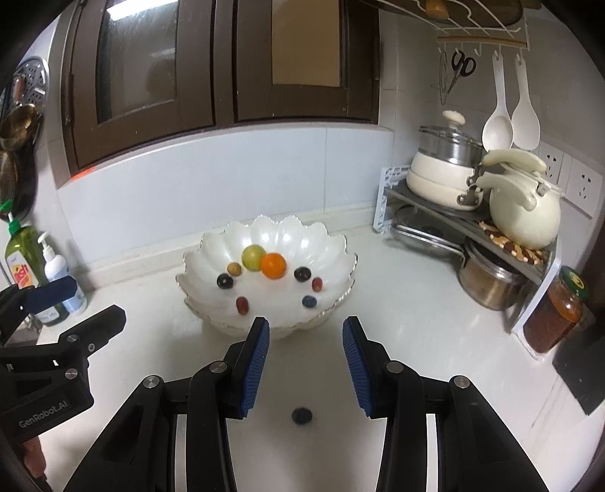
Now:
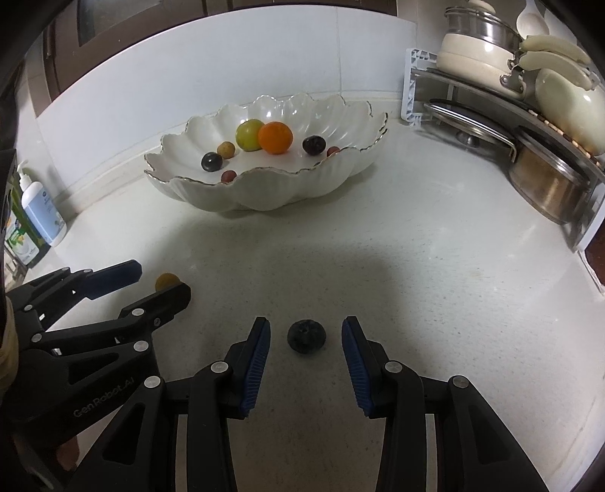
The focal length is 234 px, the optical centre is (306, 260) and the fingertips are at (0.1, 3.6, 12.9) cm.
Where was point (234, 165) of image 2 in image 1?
[242, 286]
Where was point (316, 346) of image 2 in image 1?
[307, 421]
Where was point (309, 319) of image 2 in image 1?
[304, 407]
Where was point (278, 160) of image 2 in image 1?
[276, 286]
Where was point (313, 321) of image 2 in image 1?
[306, 408]
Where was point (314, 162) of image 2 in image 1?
[303, 291]
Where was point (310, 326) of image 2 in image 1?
[304, 410]
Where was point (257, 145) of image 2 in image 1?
[258, 269]
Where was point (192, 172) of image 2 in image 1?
[210, 288]
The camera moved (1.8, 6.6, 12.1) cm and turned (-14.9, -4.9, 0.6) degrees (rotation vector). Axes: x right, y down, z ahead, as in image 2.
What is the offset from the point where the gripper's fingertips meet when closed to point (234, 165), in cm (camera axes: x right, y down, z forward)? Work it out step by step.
Match in image 1: (242, 286)
Lens distortion: too large to triangulate
Depth ≈ 28.1 cm
Right of the camera ≈ -9.5 cm
Down from the camera ≈ -12.5 cm
Offset = (right, down, depth) − fingertips = (-9.5, -12.5, 28.1) − (0.1, 3.6, 12.9) = (-9.6, -16.1, 15.2) cm
Between the fingers? no
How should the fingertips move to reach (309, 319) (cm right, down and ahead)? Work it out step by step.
Match in image 1: (304, 407)
Lens distortion: large, but it mostly cancels out here
With the camera's turn undone = (304, 407) rotated by (14.9, 4.9, -0.6) degrees = (324, 333)
Disparity in x = 324 − 309 = 15 px
Pixels from centre = 324 − 306 = 18 px
Depth = (focal length × move right − pixels from centre × move ahead) ÷ disparity = (234 × 1.8 − 18 × 12.1) ÷ 15 = (421.2 − 217.8) ÷ 15 = 203.4 ÷ 15 = 13.6 cm
Right of the camera = (x − centre x) × depth ÷ focal length = (309 − 306) × 13.6 ÷ 234 = 0.2 cm
Down from the camera = (y − centre y) × depth ÷ focal length = (319 − 260) × 13.6 ÷ 234 = 3.4 cm
Offset = (right, down, depth) − fingertips = (0.2, 3.4, 13.6) − (0.1, 3.6, 12.9) = (0.1, -0.2, 0.7) cm
Between the fingers? maybe
